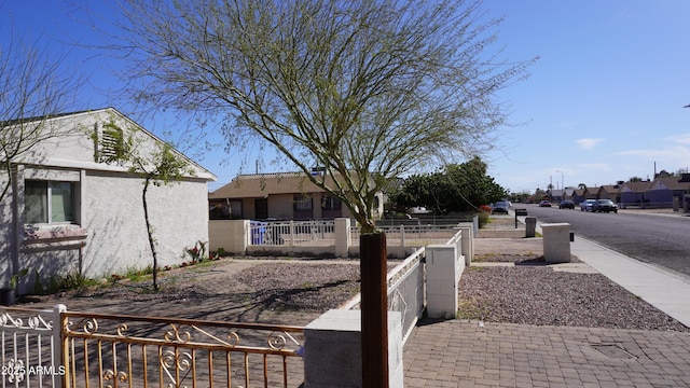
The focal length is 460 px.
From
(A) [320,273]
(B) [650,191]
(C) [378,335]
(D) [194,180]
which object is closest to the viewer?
(C) [378,335]

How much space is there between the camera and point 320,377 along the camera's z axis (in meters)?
3.07

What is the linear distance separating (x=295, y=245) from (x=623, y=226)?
22922 mm

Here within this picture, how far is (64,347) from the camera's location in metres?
4.18

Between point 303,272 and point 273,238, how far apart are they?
5.67 m

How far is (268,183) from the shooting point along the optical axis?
1387 inches

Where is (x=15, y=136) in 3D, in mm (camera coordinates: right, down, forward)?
(-6465, -1132, 8969)

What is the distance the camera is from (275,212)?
3584cm

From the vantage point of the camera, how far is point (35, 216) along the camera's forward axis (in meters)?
10.6

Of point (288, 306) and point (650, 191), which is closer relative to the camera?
point (288, 306)

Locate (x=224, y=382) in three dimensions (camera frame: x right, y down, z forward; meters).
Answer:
(-1.33, 2.08, 5.05)

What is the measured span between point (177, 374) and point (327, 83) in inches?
155

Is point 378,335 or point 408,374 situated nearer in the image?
point 378,335

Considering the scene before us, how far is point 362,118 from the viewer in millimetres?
6801

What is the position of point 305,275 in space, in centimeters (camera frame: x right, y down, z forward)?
(-109, 226, 1266)

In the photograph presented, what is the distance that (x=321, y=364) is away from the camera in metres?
3.08

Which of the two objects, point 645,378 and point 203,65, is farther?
point 203,65

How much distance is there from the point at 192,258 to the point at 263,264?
266cm

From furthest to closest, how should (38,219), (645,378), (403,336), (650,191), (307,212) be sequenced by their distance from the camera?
1. (650,191)
2. (307,212)
3. (38,219)
4. (403,336)
5. (645,378)

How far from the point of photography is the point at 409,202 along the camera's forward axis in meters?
33.4

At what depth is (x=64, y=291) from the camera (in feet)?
34.7

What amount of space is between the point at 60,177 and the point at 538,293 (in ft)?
36.6

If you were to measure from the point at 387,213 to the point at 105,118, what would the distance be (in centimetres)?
2431
